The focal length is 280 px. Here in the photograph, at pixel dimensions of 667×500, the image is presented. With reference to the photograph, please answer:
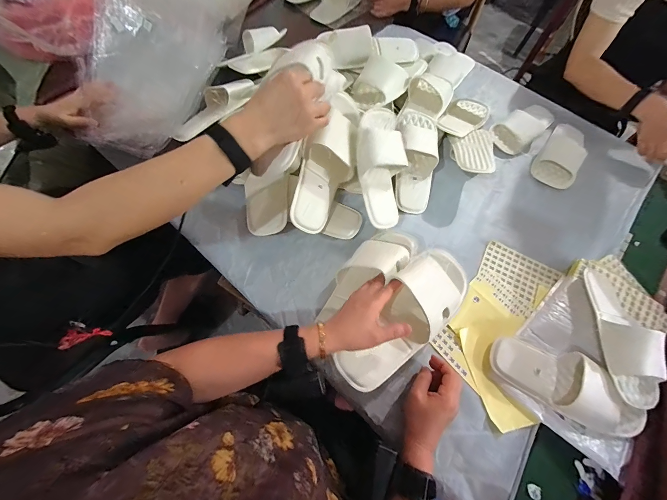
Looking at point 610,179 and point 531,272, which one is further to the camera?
point 610,179

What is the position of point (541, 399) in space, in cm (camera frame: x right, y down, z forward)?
(34.2, 24.6, 46.4)

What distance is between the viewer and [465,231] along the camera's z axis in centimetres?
61.4

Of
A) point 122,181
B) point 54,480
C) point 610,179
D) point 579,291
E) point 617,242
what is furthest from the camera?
point 610,179

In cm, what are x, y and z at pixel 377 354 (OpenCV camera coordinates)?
(6.9, 16.3, 43.7)

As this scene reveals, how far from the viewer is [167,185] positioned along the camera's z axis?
1.121 feet

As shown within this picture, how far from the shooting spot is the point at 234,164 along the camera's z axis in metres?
0.384

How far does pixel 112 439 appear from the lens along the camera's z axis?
23.5 cm

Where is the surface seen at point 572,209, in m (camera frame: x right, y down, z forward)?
(0.562, -0.096, 0.661)

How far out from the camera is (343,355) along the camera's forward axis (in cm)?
42.9

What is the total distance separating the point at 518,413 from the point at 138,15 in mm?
1245

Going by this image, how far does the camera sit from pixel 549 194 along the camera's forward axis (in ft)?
2.216

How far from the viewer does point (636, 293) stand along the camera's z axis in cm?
54.4

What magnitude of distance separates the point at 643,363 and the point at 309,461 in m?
0.514

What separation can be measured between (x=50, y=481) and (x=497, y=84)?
112.9cm

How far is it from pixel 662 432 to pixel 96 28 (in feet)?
4.626

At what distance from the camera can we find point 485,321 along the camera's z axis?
0.530 metres

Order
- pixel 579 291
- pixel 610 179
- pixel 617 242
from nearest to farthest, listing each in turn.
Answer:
pixel 579 291 → pixel 617 242 → pixel 610 179

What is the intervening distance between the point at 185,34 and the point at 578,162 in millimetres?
1041

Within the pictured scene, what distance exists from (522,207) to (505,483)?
1.773ft

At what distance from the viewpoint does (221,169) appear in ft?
1.231

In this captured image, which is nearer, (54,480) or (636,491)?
(54,480)

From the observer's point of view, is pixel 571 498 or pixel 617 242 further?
pixel 617 242
